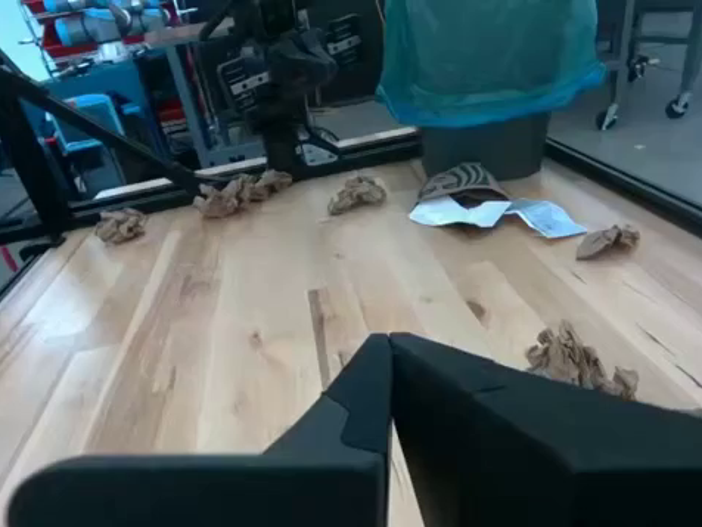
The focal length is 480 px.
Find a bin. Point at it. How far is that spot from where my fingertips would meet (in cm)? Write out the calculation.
Where the fingertips would meet: at (388, 349), depth ≈ 10.9 cm
Bin: at (484, 143), depth ≈ 58.8 cm
Forward = object depth - fingertip depth = 58.8 - 10.9 = 47.9 cm
Right of the fingertips ≈ 16.5 cm
Down from the fingertips ≈ -17.2 cm
Total distance = √(forward² + right² + down²) = √(47.9² + 16.5² + (-17.2)²) = 53.5 cm
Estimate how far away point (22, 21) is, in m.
3.42
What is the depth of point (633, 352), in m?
0.33
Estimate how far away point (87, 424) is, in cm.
35.7
